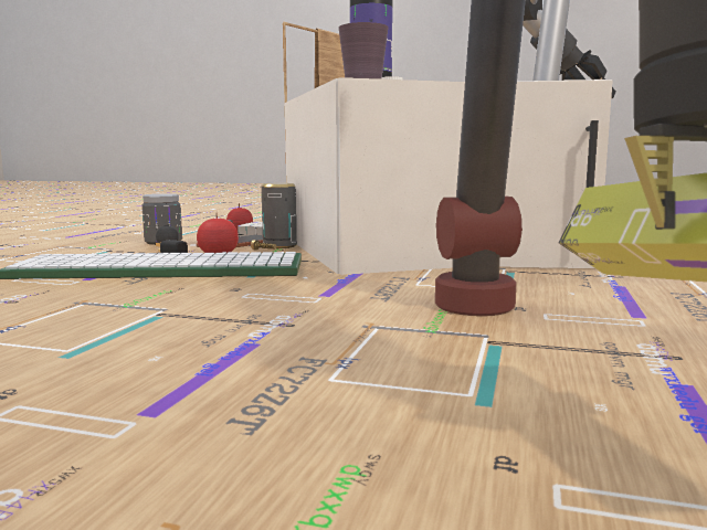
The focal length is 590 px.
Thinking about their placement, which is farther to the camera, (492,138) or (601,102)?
(601,102)

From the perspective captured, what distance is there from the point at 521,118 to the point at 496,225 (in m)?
0.309

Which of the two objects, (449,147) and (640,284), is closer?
(640,284)

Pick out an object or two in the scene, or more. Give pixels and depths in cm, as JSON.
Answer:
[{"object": "keyboard", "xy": [155, 265], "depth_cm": 87.2}, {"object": "jar", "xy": [160, 214], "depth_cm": 117.0}, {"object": "cup", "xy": [363, 49], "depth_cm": 91.2}, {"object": "can", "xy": [278, 214], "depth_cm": 111.6}]

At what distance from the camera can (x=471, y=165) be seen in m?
0.635

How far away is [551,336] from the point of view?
58.1 cm

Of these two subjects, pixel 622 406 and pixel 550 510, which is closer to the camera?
pixel 550 510

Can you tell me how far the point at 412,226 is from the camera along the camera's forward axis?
2.961ft

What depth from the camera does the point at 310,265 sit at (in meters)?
0.958

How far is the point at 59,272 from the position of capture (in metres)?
0.859

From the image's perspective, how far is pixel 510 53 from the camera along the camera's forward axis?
23.46 inches

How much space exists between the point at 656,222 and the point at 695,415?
0.169 metres

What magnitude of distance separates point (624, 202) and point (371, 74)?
63.1cm

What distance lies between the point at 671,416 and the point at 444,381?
15.8cm

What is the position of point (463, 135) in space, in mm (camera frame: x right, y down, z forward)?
(118, -140, 638)

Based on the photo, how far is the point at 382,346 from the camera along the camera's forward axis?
0.553 metres

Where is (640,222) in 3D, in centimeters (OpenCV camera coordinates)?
(16.7, -2.5, 34.6)

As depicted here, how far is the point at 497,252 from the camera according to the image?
2.173ft
